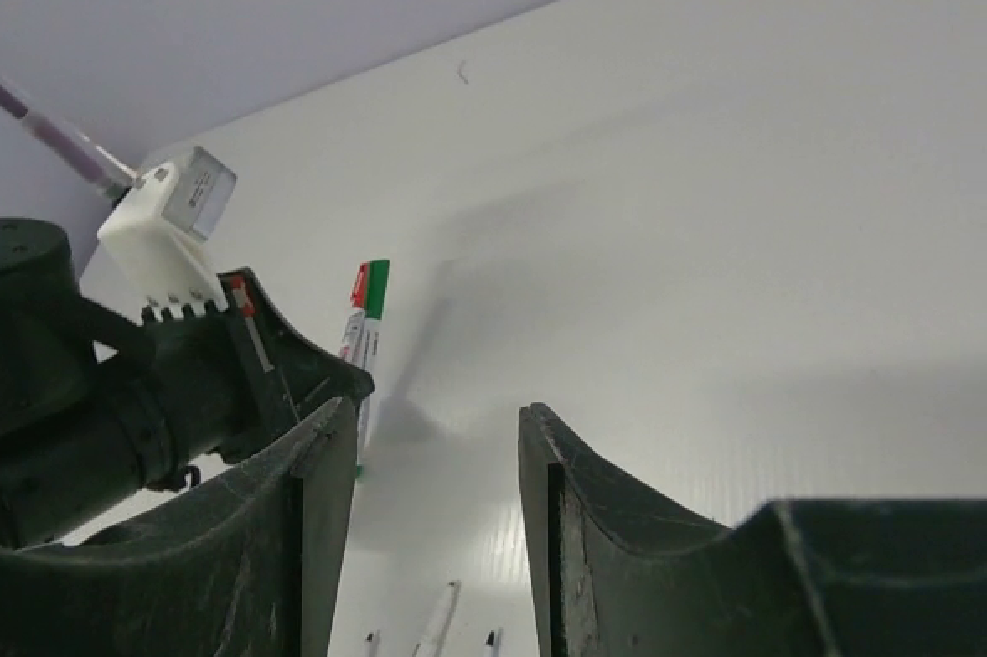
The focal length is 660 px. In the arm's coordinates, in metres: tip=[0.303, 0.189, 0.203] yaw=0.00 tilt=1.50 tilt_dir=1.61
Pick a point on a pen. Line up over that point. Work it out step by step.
Pen: pixel (426, 651)
Spot straight below the gripper: (675, 594)
Offset right in the image ~ -0.125 m
Offset up in the image ~ -0.014 m
Image right, in the arm's axes = (cos(yaw), sin(yaw)) = (cos(0.00), sin(0.00)) = (1.000, 0.000)
Image up, in the arm's axes = (-sin(yaw), cos(yaw)) = (0.000, 1.000)
Move = offset right * image right + offset up * image up = -0.125 * (1.000, 0.000) + (-0.014) * (0.000, 1.000) = (-0.125, -0.014) m
Target = tip + move = (0.303, 0.189) + (-0.125, -0.014) = (0.178, 0.175) m
Distance to move = sqrt((-0.125)**2 + (-0.014)**2) = 0.126 m
Lined up to begin with (within 0.02 m)? 0.126 >= 0.02, so no
